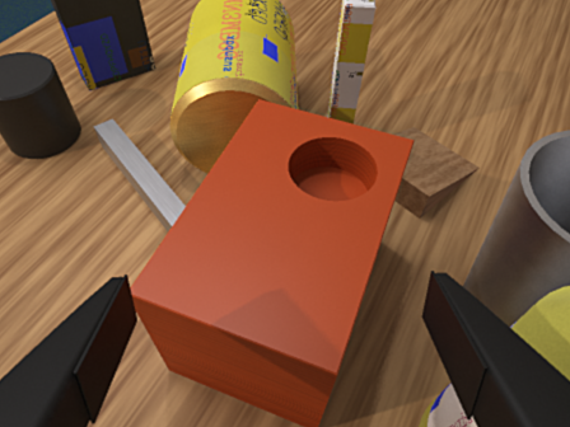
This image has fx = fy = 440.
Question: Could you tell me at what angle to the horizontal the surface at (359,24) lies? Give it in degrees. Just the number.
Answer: 90

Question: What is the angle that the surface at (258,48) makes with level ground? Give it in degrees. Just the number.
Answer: 22

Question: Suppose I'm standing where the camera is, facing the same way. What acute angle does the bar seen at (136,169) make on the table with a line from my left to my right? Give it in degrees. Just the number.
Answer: 52

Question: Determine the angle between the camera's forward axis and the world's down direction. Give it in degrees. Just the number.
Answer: 39

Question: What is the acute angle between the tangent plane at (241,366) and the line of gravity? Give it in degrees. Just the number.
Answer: 0

